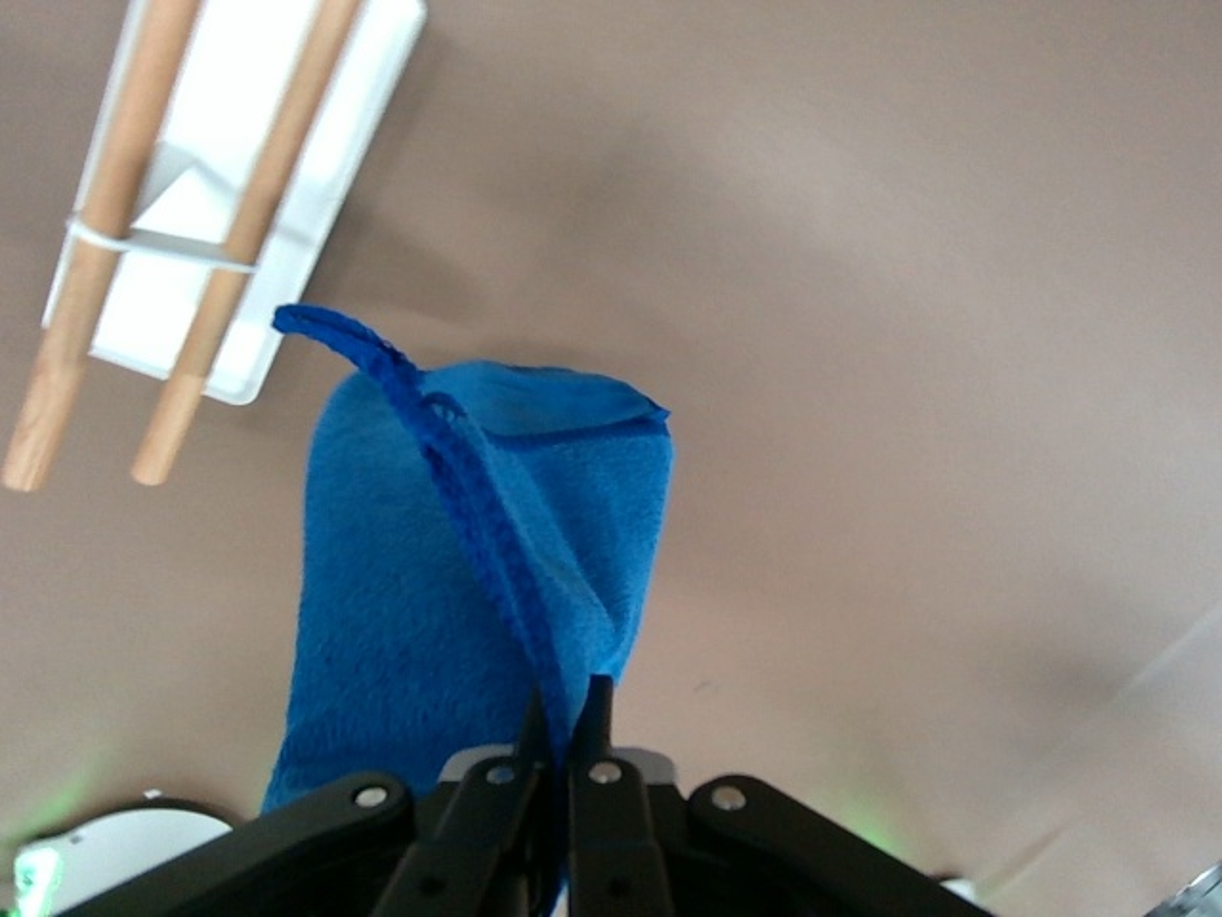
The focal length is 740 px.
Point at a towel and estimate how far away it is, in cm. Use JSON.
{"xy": [485, 497], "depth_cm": 20.2}
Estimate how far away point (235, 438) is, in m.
0.452
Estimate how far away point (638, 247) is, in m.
0.452
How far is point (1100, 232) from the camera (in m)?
0.535
